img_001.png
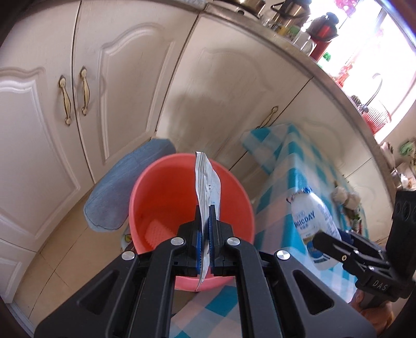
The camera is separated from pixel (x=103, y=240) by 52 cm.
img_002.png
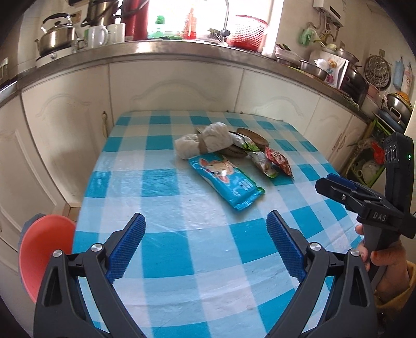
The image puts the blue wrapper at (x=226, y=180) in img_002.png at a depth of 24 cm.
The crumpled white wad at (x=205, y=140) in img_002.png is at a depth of 27 cm.
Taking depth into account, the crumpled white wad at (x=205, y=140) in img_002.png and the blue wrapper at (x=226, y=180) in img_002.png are 8 cm apart.
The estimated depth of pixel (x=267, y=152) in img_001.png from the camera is 53 cm.
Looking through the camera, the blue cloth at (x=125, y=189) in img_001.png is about 25 cm away.
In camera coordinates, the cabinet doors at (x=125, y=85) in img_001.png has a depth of 37 cm.
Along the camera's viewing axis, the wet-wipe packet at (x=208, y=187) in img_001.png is 12 cm out.
